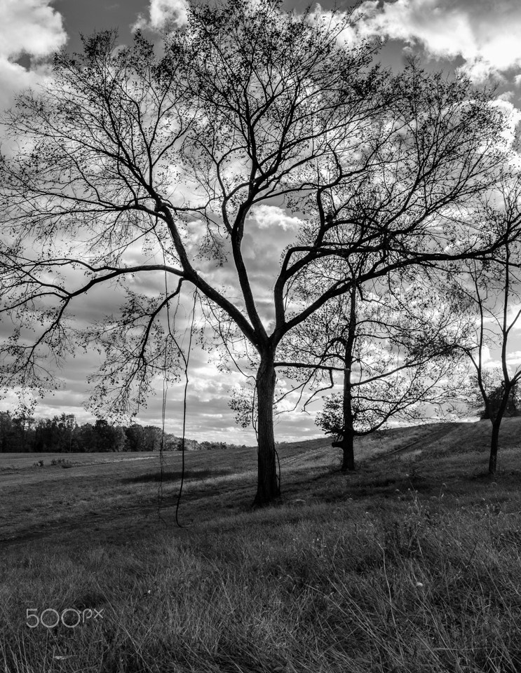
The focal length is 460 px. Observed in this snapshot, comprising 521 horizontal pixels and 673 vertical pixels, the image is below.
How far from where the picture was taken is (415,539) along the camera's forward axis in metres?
4.70

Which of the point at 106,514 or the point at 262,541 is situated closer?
the point at 262,541

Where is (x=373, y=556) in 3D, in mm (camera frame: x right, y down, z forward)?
(1106, 2153, 4500)

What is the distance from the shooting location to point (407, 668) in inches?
88.3

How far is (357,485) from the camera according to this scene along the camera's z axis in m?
16.8

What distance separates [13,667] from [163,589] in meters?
1.41

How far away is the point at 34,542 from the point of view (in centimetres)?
1495

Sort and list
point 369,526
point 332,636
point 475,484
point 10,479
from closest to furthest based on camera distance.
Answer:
1. point 332,636
2. point 369,526
3. point 475,484
4. point 10,479

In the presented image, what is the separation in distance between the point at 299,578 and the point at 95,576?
2847 millimetres

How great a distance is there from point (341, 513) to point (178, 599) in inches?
250

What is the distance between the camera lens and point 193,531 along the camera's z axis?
37.2ft

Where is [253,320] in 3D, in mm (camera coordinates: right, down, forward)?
(-251, -590, 16453)

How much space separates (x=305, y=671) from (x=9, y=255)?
15.1m

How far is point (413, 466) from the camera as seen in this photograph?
2127 centimetres

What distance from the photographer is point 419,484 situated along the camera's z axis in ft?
49.9

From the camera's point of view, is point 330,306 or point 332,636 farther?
point 330,306

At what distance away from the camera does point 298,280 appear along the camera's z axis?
18719 mm

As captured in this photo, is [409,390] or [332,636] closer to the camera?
[332,636]

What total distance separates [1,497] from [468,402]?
2670cm

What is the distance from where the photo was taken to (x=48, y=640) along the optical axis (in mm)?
3238

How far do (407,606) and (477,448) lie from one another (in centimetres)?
2933

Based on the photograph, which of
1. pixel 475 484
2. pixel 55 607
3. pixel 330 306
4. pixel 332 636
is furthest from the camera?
pixel 330 306

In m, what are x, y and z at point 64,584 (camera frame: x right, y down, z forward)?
(-2.19, 2.78, 5.15)
